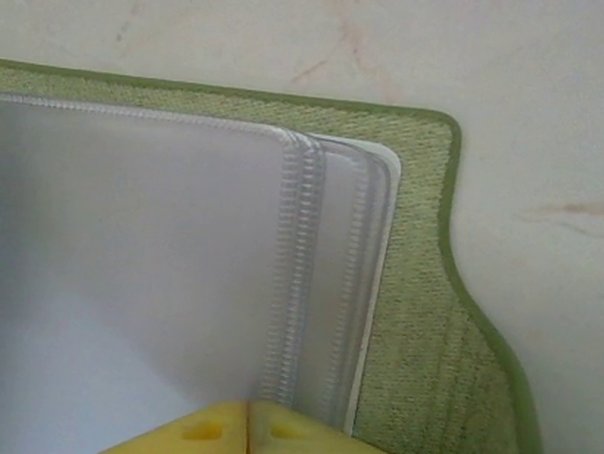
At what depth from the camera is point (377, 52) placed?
0.08 metres

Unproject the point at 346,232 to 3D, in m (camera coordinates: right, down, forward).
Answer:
(0.007, 0.001, 0.088)

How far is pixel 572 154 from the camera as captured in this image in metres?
0.08

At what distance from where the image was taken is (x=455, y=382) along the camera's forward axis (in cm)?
8.6

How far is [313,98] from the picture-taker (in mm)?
88

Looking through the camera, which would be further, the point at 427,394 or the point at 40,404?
the point at 40,404

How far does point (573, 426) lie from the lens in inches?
3.30

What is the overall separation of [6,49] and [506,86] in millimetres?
89

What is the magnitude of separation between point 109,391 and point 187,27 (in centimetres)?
6.6

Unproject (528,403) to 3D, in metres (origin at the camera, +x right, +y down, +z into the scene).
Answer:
(0.032, 0.025, 0.085)

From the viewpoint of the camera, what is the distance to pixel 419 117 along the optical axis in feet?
0.27

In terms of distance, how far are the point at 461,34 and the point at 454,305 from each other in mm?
38

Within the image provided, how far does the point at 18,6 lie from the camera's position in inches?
4.06

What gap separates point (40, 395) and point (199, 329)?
0.04 m

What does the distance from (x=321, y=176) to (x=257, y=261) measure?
0.056 feet

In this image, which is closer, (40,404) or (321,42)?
(321,42)

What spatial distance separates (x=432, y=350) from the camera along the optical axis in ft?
0.28

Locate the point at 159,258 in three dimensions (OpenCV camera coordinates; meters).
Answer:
(-0.024, 0.005, 0.097)

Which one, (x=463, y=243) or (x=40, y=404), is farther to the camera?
(x=40, y=404)

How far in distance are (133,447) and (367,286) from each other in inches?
1.57

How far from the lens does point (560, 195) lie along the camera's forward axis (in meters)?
0.08
